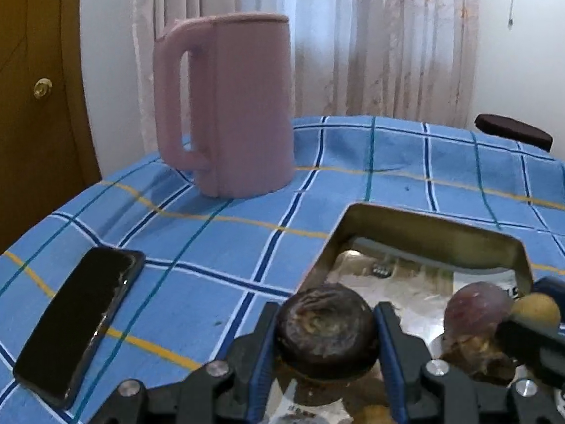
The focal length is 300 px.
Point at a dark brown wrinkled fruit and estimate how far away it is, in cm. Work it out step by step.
Location: (326, 330)
Edges: (276, 336), (376, 328)
Apparent span = √((376 - 276)² + (336 - 328)²) = 100 px
Real span ≈ 3.5 cm
Distance from the camera = focal length × real span / apparent span = 300 × 3.5 / 100 = 10.5 cm
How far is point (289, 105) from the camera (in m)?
0.338
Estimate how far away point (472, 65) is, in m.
1.973
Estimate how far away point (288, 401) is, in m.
0.147
